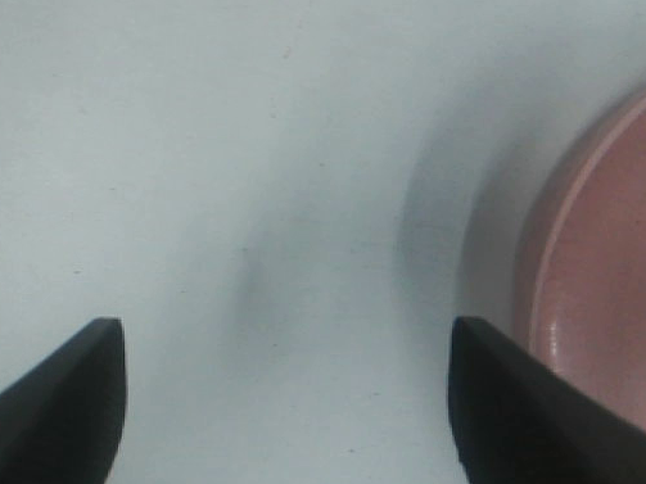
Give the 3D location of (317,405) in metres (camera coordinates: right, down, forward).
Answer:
(-0.002, 0.058, 0.237)

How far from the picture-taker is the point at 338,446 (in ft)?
0.79

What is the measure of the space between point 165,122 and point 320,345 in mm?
97

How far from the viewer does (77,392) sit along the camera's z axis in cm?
9.2

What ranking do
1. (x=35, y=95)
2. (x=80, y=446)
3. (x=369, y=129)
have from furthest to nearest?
(x=369, y=129), (x=35, y=95), (x=80, y=446)

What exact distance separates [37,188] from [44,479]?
0.494ft

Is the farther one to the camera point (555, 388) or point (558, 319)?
point (558, 319)

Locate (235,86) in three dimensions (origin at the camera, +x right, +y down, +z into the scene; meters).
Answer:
(-0.031, -0.055, 0.221)

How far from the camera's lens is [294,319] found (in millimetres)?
232

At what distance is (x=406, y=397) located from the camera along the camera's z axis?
243 millimetres

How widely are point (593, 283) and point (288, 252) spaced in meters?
0.11

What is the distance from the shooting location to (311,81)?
0.23 m

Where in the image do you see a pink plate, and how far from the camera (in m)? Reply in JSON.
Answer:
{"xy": [623, 299], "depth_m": 0.247}

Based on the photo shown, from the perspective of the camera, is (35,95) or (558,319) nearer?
(35,95)

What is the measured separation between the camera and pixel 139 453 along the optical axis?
0.23 m

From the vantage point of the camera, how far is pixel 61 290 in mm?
216

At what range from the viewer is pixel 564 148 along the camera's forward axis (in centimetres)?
24.7

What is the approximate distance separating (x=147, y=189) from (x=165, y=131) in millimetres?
21
